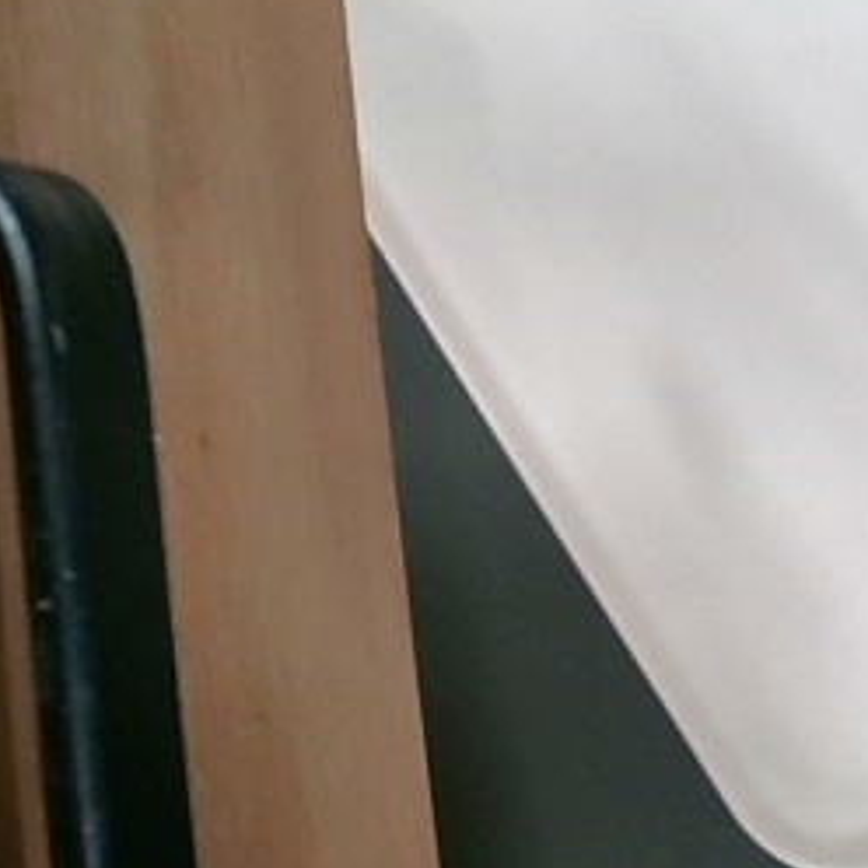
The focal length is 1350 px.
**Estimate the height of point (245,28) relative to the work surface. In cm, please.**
approximately 18.1 cm

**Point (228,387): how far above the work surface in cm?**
approximately 19.8 cm

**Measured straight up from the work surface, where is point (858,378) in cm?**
approximately 0.0 cm

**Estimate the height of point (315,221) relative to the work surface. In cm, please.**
approximately 17.3 cm

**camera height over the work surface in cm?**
approximately 35.2 cm

